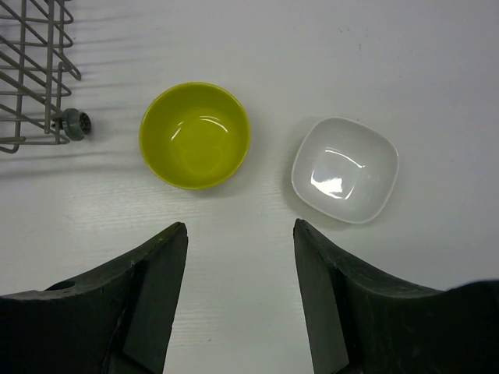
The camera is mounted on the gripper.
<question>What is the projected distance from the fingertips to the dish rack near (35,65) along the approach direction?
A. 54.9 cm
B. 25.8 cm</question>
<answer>B. 25.8 cm</answer>
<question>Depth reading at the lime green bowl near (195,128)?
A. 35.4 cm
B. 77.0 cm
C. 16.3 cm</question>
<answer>A. 35.4 cm</answer>
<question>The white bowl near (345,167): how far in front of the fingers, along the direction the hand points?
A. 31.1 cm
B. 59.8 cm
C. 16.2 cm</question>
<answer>C. 16.2 cm</answer>
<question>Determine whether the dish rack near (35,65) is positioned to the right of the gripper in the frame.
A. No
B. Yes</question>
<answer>A. No</answer>
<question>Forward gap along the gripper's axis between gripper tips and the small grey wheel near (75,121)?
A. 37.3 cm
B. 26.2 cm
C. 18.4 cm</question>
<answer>C. 18.4 cm</answer>
